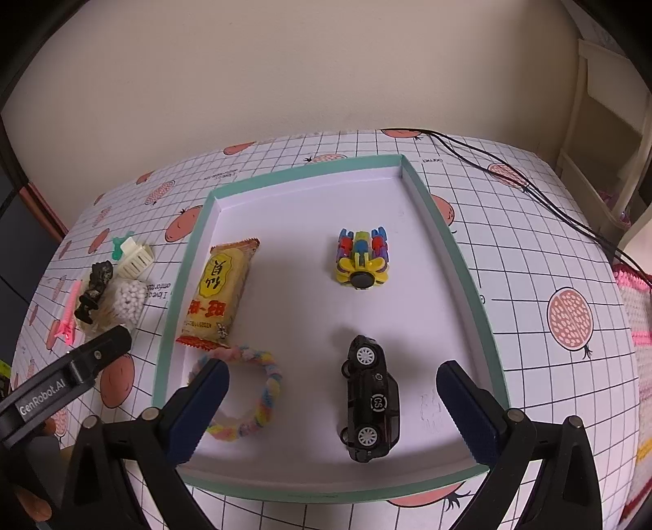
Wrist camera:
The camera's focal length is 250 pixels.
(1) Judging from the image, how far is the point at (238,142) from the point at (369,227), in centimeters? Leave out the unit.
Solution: 39.0
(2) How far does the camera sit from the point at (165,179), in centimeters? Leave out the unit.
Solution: 39.9
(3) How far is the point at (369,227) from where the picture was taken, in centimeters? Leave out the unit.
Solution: 22.6
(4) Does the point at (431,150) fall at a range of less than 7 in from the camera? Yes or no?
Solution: no
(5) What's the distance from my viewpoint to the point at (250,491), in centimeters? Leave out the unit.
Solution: 10.9
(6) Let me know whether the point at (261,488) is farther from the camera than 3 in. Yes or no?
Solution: yes
